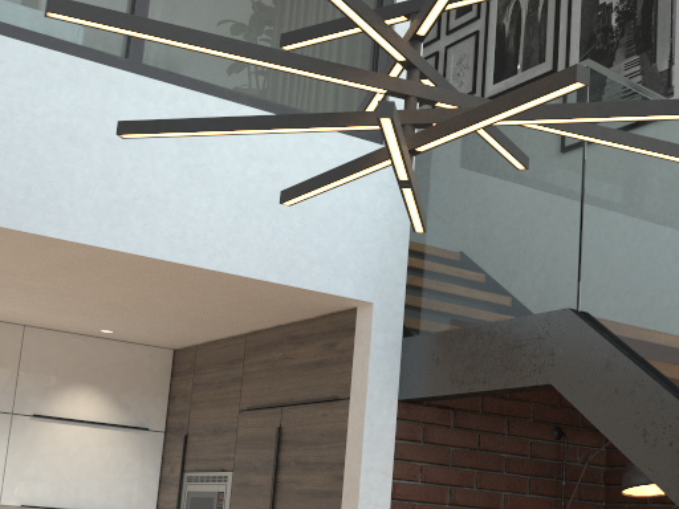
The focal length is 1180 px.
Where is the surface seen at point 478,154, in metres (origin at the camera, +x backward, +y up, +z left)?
(-4.88, 0.41, -0.58)

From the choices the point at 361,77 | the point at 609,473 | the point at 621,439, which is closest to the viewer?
the point at 361,77

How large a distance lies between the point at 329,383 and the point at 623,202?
1675 mm

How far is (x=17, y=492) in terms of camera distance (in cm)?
613

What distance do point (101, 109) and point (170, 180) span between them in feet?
1.22

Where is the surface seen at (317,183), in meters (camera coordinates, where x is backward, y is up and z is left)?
(-2.18, 0.13, 0.04)

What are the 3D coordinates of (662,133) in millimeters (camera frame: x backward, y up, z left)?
(-3980, 411, -1096)

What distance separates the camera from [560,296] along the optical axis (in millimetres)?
4266

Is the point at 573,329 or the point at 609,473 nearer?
the point at 573,329

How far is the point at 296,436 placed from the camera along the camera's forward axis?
532 centimetres

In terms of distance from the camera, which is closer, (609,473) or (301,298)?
(301,298)

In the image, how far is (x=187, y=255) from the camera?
456cm

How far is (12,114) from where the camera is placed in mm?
4290

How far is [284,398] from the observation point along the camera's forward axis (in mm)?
5488

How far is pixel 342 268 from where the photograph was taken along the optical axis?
16.1 feet

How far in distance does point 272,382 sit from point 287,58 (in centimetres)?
385

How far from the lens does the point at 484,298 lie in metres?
4.65

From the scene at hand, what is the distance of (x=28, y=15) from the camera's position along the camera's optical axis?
4435mm

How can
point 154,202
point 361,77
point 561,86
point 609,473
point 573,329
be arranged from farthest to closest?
1. point 609,473
2. point 154,202
3. point 573,329
4. point 361,77
5. point 561,86

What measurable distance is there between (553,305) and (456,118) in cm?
256

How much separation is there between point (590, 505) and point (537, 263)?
1.58 meters

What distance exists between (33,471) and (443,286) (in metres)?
2.61

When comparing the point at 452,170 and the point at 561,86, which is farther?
the point at 452,170
